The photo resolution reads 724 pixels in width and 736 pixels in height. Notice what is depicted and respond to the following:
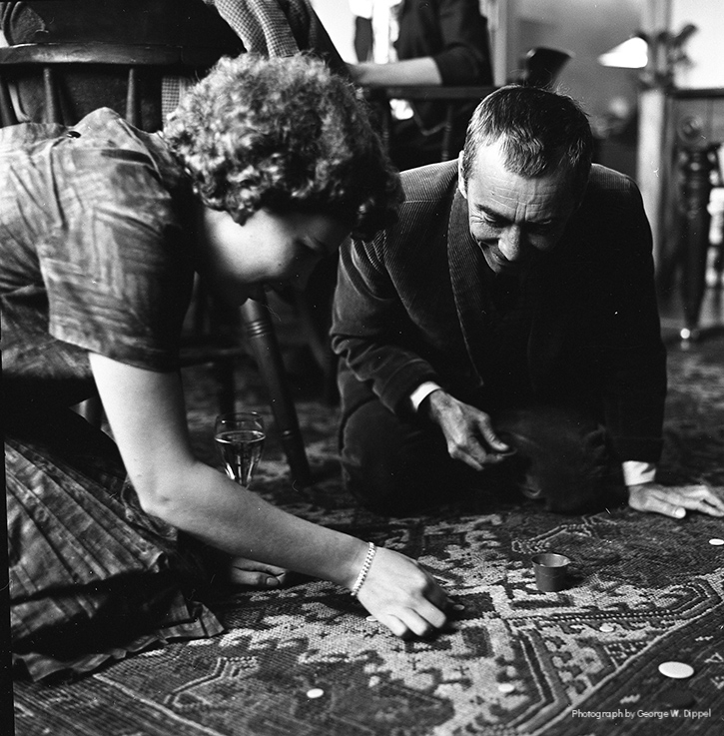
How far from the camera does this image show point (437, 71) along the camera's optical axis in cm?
209

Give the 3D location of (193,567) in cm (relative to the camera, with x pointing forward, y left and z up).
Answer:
(115, 22, -26)

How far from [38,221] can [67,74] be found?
0.63 metres

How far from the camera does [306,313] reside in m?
2.19

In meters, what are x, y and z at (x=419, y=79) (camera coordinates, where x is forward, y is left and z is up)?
(2.05, -0.13, 0.66)

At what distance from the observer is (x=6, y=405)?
107 cm

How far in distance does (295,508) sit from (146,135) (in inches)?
30.9

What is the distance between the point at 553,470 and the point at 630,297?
319 millimetres

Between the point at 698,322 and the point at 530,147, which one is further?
the point at 698,322

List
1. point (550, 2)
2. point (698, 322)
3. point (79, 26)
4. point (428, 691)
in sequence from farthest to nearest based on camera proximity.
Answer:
point (550, 2) > point (698, 322) > point (79, 26) > point (428, 691)

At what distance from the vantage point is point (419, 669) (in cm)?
100

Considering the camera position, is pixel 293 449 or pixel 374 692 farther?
pixel 293 449

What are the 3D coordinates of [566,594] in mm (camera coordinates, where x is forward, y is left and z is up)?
(1195, -275, -304)

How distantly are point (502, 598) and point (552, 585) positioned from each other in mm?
72

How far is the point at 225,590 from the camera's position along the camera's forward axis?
122 centimetres

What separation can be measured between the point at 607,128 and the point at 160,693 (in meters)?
4.05

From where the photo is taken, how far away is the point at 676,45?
14.1 feet

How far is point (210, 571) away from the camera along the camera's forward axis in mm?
1216

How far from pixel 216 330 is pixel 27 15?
0.97m

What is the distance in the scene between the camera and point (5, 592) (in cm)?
78

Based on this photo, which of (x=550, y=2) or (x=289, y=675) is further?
(x=550, y=2)

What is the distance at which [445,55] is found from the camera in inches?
83.4

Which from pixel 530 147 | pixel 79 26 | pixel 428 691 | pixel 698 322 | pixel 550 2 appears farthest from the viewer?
pixel 550 2
